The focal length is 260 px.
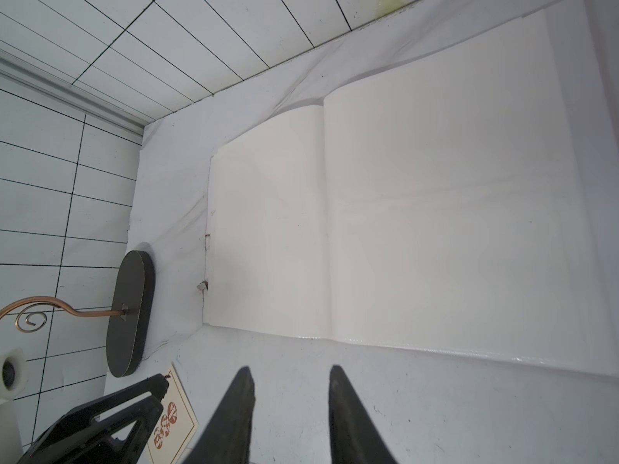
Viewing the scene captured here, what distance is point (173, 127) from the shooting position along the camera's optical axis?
503mm

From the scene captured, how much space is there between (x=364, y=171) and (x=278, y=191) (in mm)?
110

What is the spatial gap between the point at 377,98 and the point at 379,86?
12 mm

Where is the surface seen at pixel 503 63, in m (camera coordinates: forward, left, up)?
(0.219, -0.153, 0.125)

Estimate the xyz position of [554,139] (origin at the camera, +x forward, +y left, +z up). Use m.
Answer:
(0.196, -0.171, 0.061)

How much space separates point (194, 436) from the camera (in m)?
0.350

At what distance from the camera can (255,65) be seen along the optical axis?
386mm

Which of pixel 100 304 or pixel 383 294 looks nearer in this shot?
pixel 383 294

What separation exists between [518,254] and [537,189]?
1.76 inches

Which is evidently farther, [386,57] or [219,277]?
[219,277]

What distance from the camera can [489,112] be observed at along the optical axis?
0.219 m

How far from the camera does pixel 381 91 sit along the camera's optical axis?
0.890 ft

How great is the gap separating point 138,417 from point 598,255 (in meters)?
0.332

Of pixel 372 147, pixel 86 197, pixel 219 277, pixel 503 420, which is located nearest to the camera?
pixel 503 420

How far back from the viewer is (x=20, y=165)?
1.407 feet

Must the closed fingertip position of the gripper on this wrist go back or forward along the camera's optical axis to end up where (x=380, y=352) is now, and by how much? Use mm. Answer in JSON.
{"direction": "forward", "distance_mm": 139}

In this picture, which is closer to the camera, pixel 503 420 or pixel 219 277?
pixel 503 420

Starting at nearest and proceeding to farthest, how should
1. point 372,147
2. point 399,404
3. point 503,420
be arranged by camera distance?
point 503,420 < point 399,404 < point 372,147

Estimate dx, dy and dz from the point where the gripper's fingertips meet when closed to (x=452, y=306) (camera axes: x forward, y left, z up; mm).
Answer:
(117, -117, -3)

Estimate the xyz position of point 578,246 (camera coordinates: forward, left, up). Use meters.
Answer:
(0.182, -0.173, -0.009)

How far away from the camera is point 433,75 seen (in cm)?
24.6

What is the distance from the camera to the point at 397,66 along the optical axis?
0.267 m

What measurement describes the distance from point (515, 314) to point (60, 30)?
0.617m

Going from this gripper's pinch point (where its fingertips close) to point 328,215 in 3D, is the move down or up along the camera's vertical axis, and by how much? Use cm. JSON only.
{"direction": "up", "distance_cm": 6.6}

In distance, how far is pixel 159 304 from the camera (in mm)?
441

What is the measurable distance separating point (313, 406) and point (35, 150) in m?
0.627

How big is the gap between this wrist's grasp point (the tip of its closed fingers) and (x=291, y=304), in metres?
0.190
